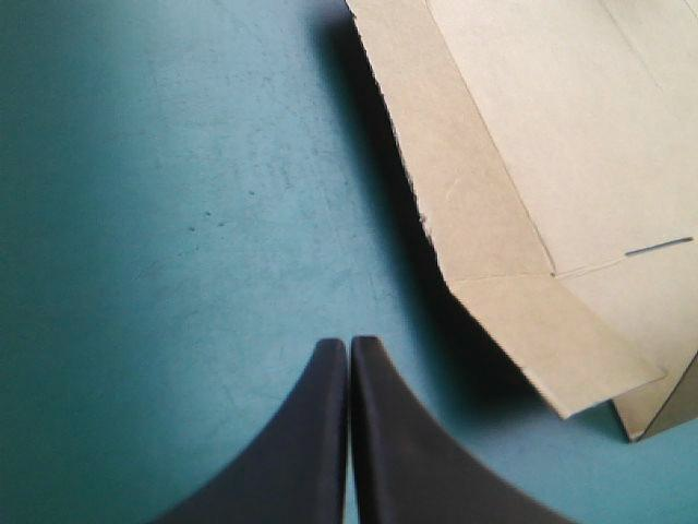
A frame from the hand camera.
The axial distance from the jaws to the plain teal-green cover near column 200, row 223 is 20.2 cm.
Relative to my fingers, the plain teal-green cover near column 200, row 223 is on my left.
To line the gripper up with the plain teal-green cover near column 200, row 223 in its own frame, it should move 8.6 cm left and 3.5 cm down.
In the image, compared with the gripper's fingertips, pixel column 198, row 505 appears lower.
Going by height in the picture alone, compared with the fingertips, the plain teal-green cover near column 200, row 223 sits higher.
